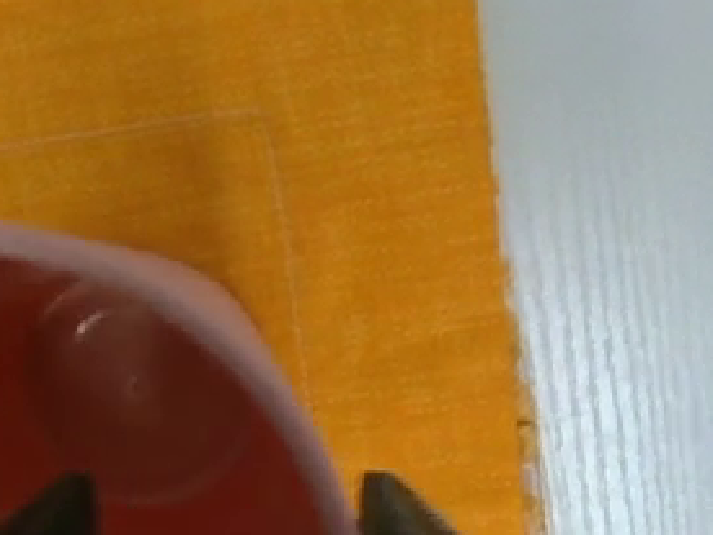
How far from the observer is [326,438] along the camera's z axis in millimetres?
230

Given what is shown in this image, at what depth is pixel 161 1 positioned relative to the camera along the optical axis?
21.9cm

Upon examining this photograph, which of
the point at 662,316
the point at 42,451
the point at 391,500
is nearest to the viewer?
the point at 391,500

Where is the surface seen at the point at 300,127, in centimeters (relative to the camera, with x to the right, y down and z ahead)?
(-1.2, -3.0, 22.3)

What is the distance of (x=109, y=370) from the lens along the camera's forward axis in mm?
219

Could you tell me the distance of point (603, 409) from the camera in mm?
236

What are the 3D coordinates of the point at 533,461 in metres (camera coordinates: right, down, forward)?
(0.040, 0.045, 0.235)

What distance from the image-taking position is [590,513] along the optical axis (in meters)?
0.239

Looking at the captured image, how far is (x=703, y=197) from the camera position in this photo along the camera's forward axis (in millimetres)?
233

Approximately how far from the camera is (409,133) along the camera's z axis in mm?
224

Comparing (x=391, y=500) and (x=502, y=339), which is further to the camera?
(x=502, y=339)

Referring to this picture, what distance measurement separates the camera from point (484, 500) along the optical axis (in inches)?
9.23

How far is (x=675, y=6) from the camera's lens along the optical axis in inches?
8.97

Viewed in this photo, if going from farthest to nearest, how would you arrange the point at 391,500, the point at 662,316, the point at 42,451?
the point at 662,316
the point at 42,451
the point at 391,500

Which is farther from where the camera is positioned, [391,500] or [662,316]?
[662,316]

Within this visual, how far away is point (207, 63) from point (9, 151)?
4.8cm

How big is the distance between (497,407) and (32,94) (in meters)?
0.124

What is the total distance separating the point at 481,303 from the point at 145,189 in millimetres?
78

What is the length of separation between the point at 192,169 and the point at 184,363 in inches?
1.68

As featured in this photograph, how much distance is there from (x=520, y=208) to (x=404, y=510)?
0.117 meters

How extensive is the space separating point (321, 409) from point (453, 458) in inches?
1.27

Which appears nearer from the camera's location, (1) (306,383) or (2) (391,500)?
(2) (391,500)

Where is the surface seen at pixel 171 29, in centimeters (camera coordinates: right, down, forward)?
(-4.0, -5.1, 21.9)
